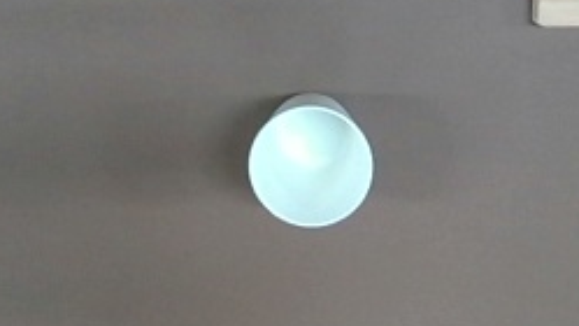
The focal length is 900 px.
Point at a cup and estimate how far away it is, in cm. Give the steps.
Position in the image: (310, 164)
Endpoints: (267, 121), (355, 208)
Apparent size = √((355 - 267)² + (208 - 121)²) = 124 px
Actual size ≈ 8.4 cm
Distance = focal length · actual size / apparent size = 900 · 8.4 / 124 = 61.0 cm
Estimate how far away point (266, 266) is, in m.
0.654
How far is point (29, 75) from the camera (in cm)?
63.1
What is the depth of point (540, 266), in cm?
64.5
